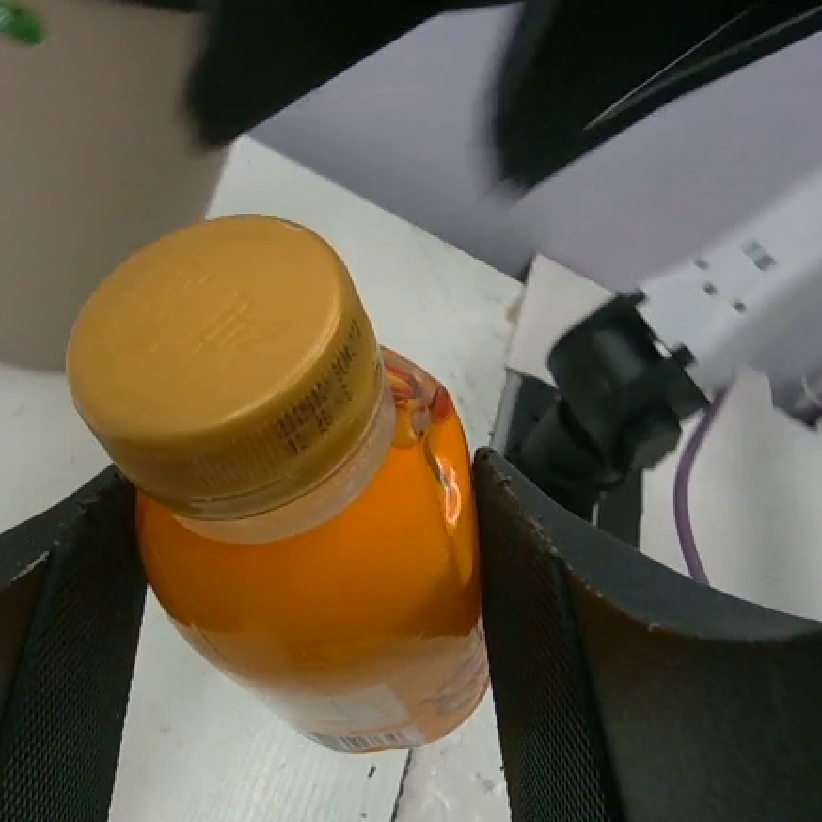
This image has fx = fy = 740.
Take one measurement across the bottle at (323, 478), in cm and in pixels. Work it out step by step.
Physical size ≈ 5.6 cm
Edge pixels: (141, 554), (459, 422)
Apparent size = sqrt((459 - 141)^2 + (554 - 422)^2) = 344 px
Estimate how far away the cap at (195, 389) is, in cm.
8.8
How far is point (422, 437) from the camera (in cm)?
11.5
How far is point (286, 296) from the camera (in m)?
0.09
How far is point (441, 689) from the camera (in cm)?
13.5
